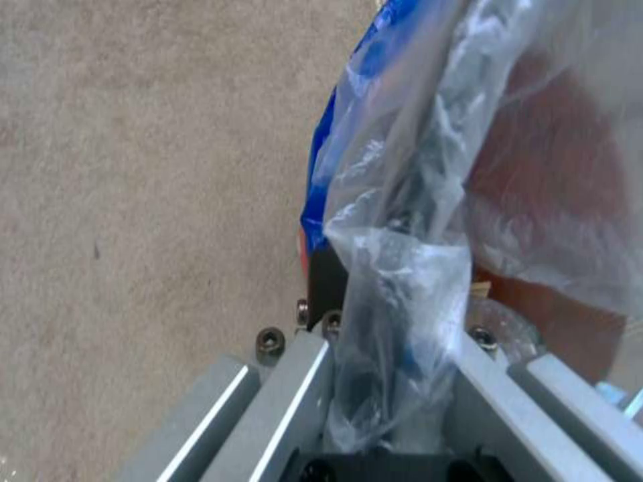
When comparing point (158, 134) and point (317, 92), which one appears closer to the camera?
point (158, 134)

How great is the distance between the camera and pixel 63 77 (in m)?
0.38

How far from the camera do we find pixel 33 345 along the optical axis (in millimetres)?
358

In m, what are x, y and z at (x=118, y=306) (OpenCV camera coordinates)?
(-0.236, 0.058, 0.380)

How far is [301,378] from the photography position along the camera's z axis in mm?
81

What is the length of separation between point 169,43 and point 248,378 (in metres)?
0.42

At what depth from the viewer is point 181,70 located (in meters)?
0.41

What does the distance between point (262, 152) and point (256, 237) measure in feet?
0.27

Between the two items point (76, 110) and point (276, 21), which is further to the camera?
point (276, 21)

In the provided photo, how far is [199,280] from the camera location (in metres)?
0.40

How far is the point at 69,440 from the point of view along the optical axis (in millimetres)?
360

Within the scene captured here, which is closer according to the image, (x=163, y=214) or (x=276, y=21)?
(x=163, y=214)

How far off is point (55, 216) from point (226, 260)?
0.19 m

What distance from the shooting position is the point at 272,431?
69mm

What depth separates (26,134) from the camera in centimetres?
36.6

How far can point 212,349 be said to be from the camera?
0.40 m

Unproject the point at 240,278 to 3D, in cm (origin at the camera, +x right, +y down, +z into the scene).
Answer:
(-10.1, 3.6, 41.5)

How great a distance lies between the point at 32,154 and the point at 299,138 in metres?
0.31

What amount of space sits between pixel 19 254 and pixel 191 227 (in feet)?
0.60

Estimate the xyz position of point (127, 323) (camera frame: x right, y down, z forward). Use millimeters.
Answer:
(-226, 73, 382)
